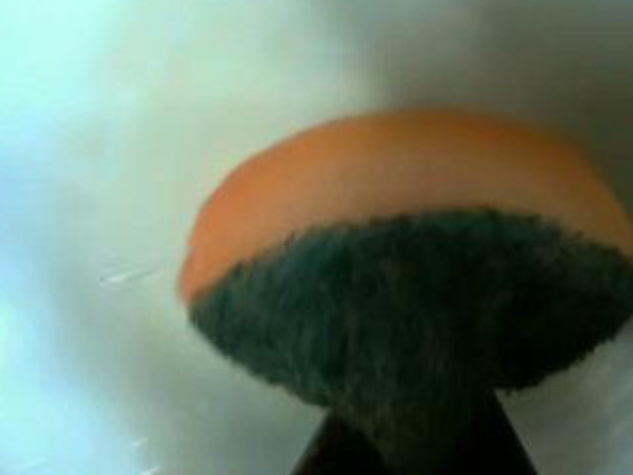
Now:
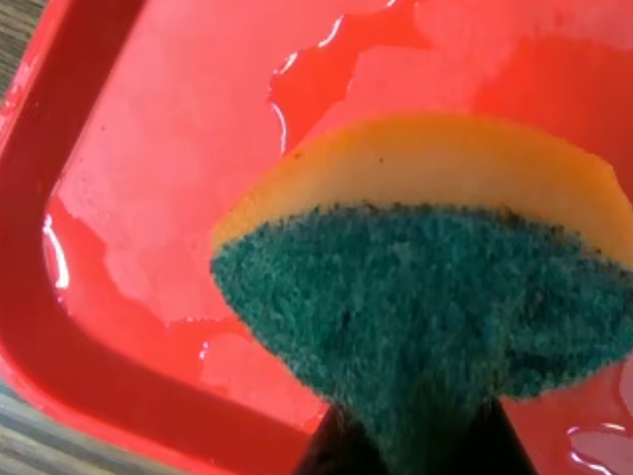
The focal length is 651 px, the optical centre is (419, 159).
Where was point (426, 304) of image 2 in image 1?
moved
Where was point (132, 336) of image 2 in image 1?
out of view
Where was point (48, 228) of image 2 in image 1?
out of view
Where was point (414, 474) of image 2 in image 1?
on the gripper
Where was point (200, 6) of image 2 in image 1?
out of view
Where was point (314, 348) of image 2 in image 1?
on the gripper
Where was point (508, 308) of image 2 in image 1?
on the gripper
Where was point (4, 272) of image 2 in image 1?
out of view
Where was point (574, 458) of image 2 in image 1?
out of view
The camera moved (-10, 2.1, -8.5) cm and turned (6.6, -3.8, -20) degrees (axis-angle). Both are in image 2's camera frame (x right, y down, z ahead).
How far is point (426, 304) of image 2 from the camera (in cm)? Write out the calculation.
Match in image 1: it moved, so can't triangulate
Depth by eye: about 7.4 cm
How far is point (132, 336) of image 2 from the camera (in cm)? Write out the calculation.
Match in image 1: out of view, so can't triangulate
Depth by eye: about 17.3 cm
